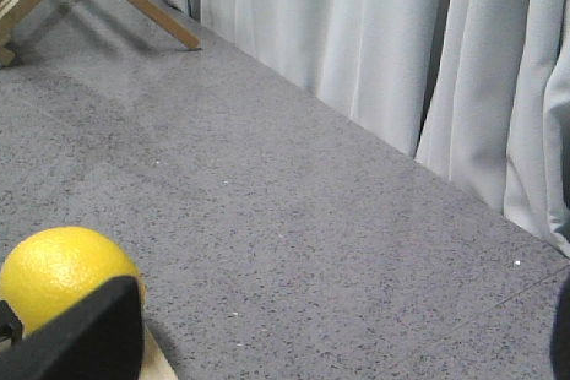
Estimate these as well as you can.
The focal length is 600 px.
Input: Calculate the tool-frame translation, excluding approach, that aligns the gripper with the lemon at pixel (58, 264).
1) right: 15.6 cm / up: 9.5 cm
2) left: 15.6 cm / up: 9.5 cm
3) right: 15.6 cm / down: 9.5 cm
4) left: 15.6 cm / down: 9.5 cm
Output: 4)
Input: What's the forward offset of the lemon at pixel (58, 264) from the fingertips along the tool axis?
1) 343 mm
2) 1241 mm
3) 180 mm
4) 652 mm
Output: 3)
